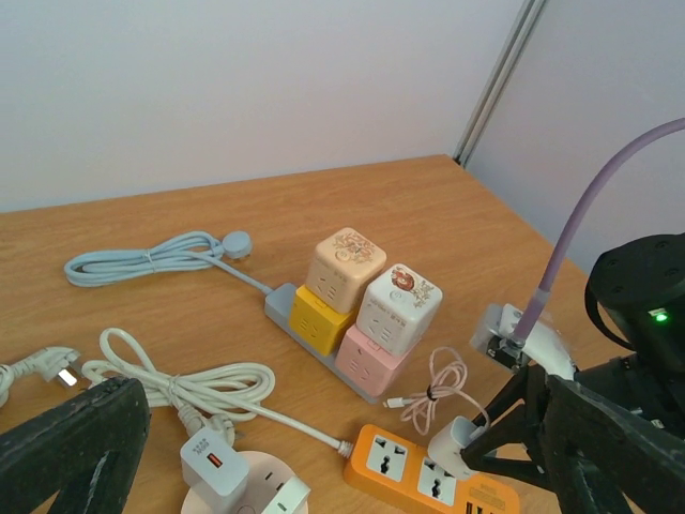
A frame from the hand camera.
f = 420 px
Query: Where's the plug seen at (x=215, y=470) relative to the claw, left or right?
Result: Left.
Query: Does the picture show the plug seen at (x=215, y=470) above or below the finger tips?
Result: Below.
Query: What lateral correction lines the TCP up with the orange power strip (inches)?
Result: 1.8 inches to the right.
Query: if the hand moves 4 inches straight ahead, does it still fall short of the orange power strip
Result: Yes.
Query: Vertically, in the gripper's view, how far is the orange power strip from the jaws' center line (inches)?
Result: 10.6 inches down.
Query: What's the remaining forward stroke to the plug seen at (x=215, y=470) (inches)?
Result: 5.1 inches.
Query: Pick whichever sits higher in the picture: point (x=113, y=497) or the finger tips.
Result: The finger tips.
